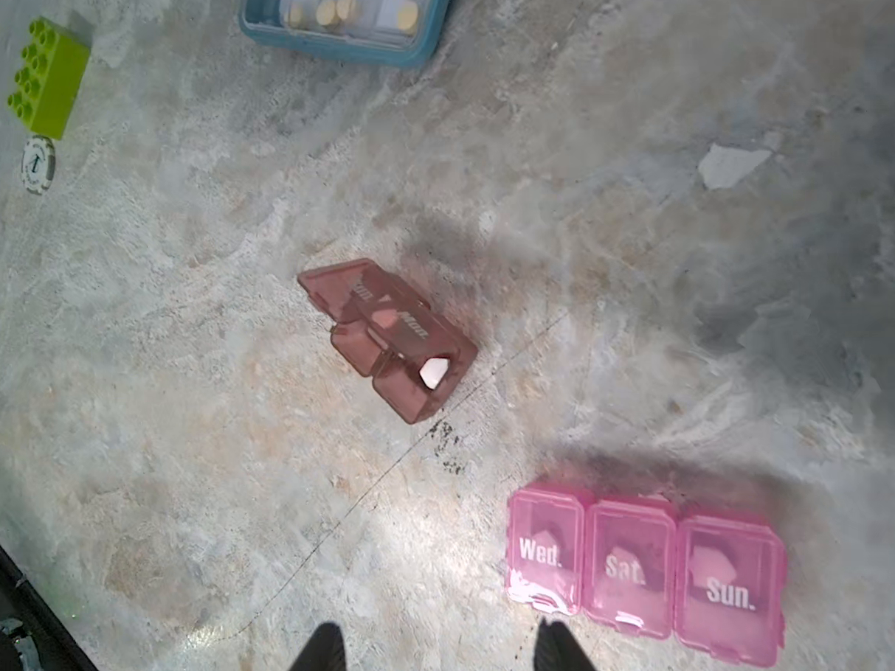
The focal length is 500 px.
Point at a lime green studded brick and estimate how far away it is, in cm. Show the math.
Pixel: (54, 54)
Endpoints: (19, 69), (78, 88)
Span in pixels = √((78 - 19)² + (88 - 69)²) = 62 px
True span ≈ 4.1 cm
Depth = focal length · true span / span in pixels = 500 · 4.1 / 62 = 33.1 cm
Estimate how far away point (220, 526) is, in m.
0.284
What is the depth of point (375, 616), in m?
0.236
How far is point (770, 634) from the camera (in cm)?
14.6
